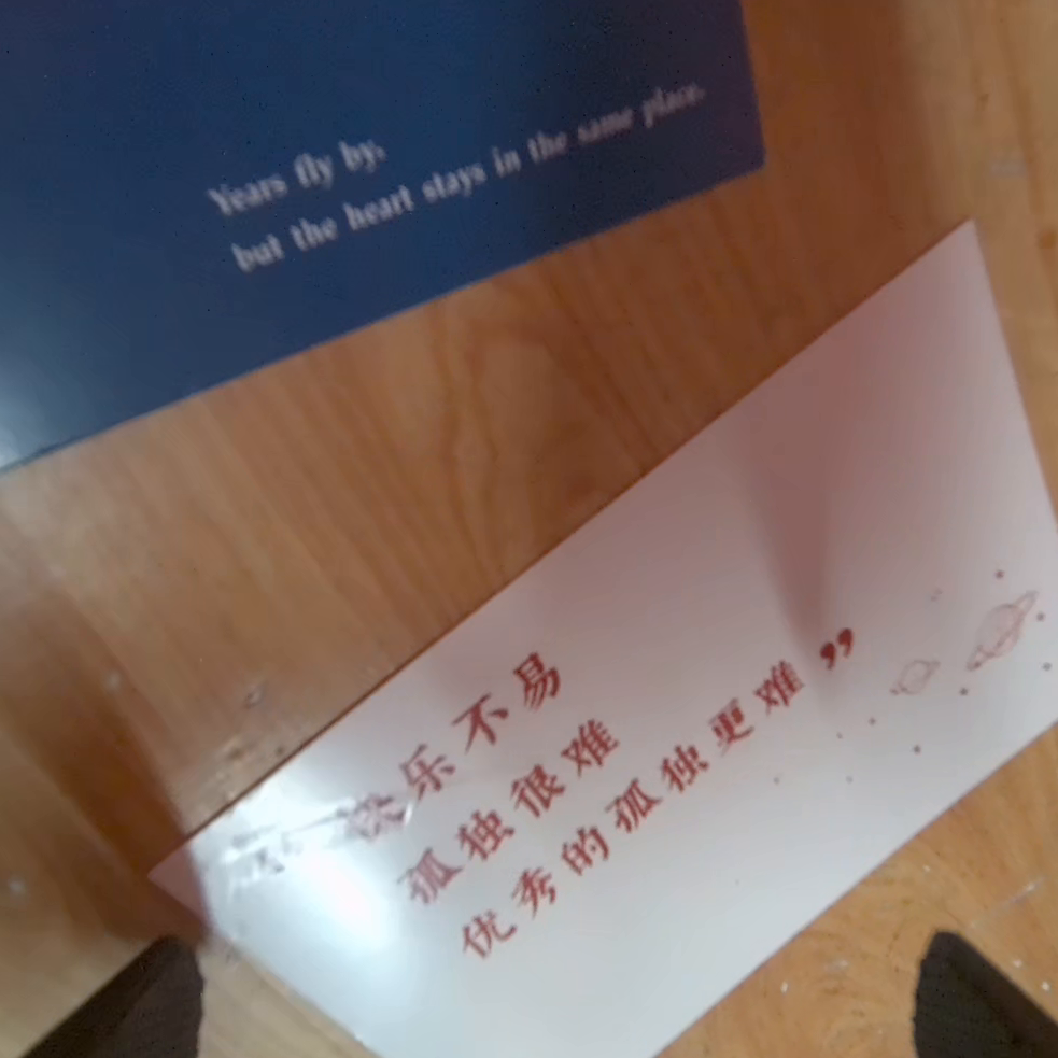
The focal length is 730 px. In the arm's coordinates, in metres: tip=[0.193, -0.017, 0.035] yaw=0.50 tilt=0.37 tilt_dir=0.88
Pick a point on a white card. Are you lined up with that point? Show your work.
White card: at (625, 779)
Spot straight below the gripper: (511, 868)
Gap right in the picture ~ 0.019 m
Gap up in the picture ~ 0.011 m
Picture right, in the arm's axes = (cos(yaw), sin(yaw)) = (cos(0.50), sin(0.50)) = (0.878, 0.479)
Picture up, in the arm's axes = (-sin(yaw), cos(yaw)) = (-0.479, 0.878)
Move = gap right * picture right + gap up * picture up = 0.019 * (0.878, 0.479) + 0.011 * (-0.479, 0.878) = (0.011, 0.019) m
Goal = tip + move = (0.193, -0.017) + (0.011, 0.019) = (0.204, 0.002) m
Distance to move = sqrt(0.011**2 + 0.019**2) = 0.022 m
Lined up (within 0.02 m)? 0.022 >= 0.02, so no
